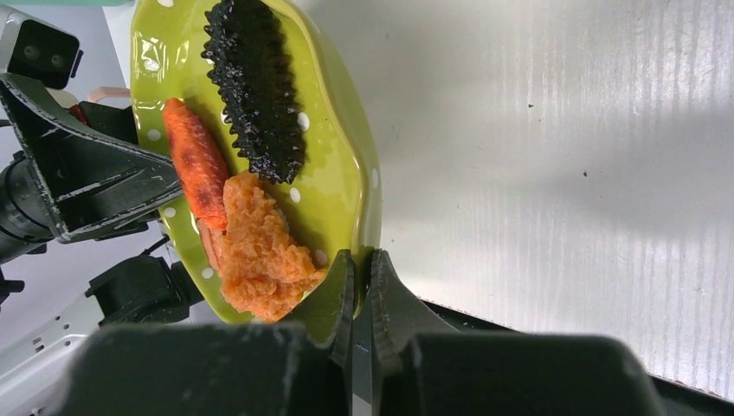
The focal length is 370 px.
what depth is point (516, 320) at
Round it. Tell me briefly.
Roughly 21 cm.
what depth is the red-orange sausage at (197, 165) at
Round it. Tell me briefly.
Roughly 19 cm.
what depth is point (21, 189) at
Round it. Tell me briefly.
Roughly 25 cm.
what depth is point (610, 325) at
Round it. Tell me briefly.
Roughly 18 cm.
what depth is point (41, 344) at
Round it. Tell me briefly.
Roughly 41 cm.
